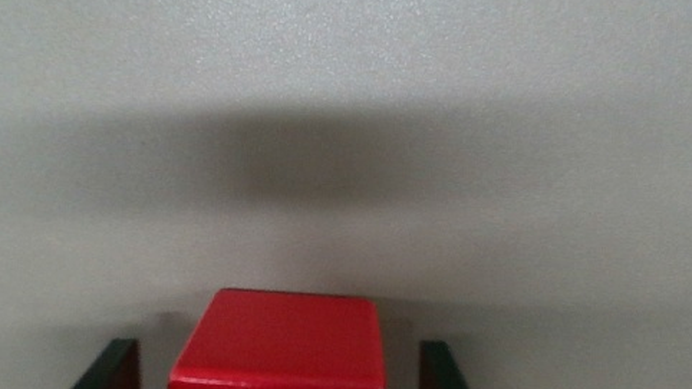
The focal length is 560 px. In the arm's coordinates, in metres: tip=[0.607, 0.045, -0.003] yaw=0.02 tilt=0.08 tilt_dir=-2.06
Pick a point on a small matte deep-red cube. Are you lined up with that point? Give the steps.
Small matte deep-red cube: pixel (277, 386)
Going straight down, the gripper lands at: (279, 360)
Gap right in the image ≈ 0.003 m
Gap up in the image ≈ 0.017 m, after correcting for the viewing angle (in raw pixels, the point is below the landing spot)
Image right, in the arm's axes = (cos(yaw), sin(yaw)) = (cos(0.02), sin(0.02)) = (1.000, 0.020)
Image up, in the arm's axes = (-sin(yaw), cos(yaw)) = (-0.020, 1.000)
Move = gap right × image right + gap up × image up = 0.003 × (1.000, 0.020) + 0.017 × (-0.020, 1.000) = (0.003, 0.017) m
Target = tip + move = (0.607, 0.045) + (0.003, 0.017) = (0.610, 0.062) m
Distance to move = √(0.003² + 0.017²) = 0.017 m
Lined up (within 0.02 m)? 0.017 < 0.02, so yes
